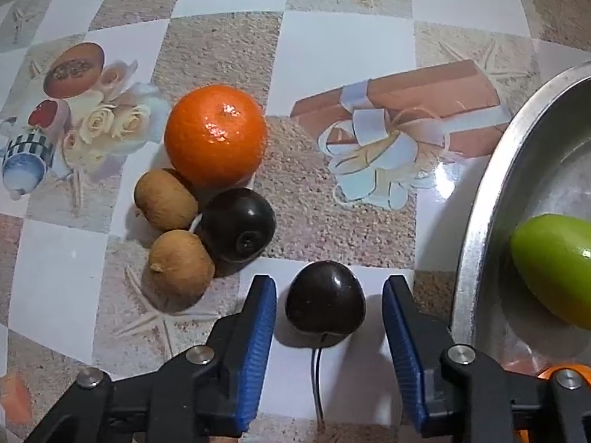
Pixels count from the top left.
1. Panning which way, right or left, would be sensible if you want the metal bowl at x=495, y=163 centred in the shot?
right
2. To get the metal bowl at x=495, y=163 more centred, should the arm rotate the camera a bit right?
yes
